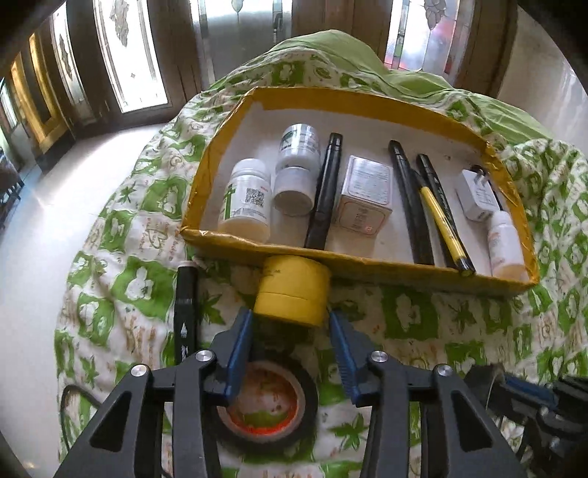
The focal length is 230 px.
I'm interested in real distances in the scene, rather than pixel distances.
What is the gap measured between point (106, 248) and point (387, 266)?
19.8cm

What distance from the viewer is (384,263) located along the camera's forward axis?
0.359 ft

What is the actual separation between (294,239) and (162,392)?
0.394 feet

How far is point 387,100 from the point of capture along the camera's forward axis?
18.4 centimetres

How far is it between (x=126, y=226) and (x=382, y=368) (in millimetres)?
187

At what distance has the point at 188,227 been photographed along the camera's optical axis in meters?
0.13

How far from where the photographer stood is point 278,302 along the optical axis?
4.22 inches

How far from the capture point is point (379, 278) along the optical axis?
0.13 metres

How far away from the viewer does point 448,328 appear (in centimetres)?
12.6

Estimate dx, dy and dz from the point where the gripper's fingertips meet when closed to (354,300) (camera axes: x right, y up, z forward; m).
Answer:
(0.041, 0.004, 0.009)

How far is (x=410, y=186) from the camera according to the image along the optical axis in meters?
0.17

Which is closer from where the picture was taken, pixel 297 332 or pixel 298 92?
pixel 297 332

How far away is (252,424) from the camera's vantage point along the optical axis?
10.0 centimetres

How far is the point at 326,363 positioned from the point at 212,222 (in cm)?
11.9

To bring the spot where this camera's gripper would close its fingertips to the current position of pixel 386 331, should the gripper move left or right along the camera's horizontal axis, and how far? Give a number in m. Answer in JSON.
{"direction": "right", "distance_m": 0.062}

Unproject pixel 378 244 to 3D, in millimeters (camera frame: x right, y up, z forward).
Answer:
(64, 7, 156)

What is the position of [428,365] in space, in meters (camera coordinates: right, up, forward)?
(0.092, -0.075, 0.116)

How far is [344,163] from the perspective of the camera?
0.19 meters

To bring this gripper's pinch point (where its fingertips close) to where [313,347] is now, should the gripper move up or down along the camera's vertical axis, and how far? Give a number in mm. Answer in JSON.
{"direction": "down", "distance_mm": 21}

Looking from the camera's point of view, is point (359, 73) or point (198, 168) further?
point (359, 73)

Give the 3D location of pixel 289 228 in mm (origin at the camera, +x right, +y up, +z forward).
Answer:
(-1, 17, 155)

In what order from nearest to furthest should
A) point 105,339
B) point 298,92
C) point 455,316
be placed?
1. point 105,339
2. point 455,316
3. point 298,92

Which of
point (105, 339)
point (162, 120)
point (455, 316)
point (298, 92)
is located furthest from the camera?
point (162, 120)

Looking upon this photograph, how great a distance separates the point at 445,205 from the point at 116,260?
26.5 cm

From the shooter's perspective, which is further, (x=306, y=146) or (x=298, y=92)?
(x=298, y=92)

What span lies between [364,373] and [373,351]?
1.3 cm

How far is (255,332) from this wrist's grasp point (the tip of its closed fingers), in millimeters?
24
